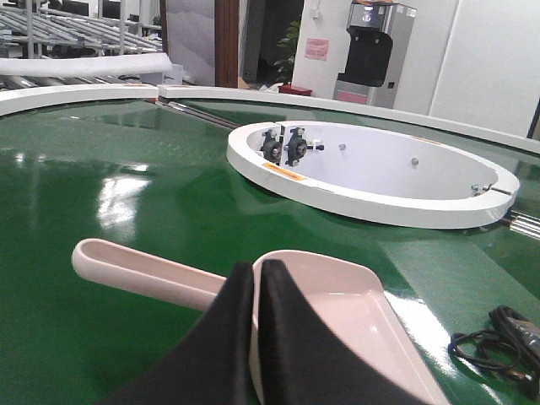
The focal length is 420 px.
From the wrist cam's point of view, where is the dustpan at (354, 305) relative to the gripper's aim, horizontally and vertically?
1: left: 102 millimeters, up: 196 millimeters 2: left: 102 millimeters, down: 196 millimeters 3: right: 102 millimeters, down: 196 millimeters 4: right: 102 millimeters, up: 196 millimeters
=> 3
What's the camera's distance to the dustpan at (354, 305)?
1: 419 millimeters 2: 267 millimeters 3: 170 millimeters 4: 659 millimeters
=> 1
